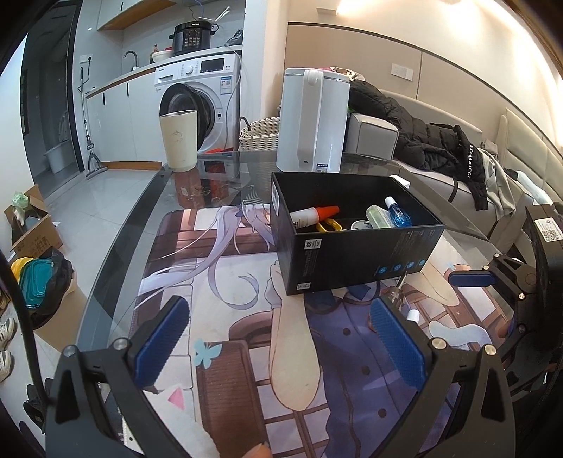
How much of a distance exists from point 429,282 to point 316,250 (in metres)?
0.169

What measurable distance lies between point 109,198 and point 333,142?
159.7 cm

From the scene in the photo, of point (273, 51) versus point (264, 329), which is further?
point (273, 51)

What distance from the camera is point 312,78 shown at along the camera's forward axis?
0.869ft

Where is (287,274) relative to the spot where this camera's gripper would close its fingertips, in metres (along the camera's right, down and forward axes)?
(0.007, 0.001, 0.058)

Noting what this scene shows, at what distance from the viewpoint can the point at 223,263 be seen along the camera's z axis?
0.225 m

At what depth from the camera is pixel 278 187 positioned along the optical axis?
21.2cm

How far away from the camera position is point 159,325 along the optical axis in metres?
0.076

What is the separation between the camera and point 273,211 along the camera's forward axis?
246 millimetres

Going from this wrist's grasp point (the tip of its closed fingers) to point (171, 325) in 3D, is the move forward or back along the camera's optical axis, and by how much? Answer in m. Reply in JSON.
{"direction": "back", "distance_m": 0.046}

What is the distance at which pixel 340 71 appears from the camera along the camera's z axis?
1123 millimetres

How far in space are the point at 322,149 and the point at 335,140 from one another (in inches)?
1.43

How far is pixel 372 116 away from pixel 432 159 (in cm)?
38.6

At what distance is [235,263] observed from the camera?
0.226 metres

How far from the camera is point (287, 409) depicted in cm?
11.6

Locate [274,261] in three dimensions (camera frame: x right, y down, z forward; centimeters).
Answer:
(-0.6, 2.9, 23.3)

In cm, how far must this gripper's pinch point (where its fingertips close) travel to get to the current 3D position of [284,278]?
7.3

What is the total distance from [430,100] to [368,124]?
101.6cm

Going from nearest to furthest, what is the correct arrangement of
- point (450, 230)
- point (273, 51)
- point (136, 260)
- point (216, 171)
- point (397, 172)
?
point (136, 260), point (450, 230), point (216, 171), point (397, 172), point (273, 51)

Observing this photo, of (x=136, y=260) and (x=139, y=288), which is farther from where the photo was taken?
(x=136, y=260)

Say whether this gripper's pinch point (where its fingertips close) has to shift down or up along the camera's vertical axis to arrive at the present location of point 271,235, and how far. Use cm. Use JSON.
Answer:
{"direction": "up", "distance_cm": 3.3}

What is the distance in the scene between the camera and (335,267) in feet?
0.607

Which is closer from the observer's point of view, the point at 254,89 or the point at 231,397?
the point at 231,397

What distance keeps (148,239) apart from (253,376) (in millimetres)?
214

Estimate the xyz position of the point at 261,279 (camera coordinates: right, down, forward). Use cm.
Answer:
(-1.9, 4.5, 21.1)

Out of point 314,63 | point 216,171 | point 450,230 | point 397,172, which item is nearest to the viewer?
point 450,230

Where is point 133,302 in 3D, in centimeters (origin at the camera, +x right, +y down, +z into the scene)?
(-14.6, 6.8, 17.1)
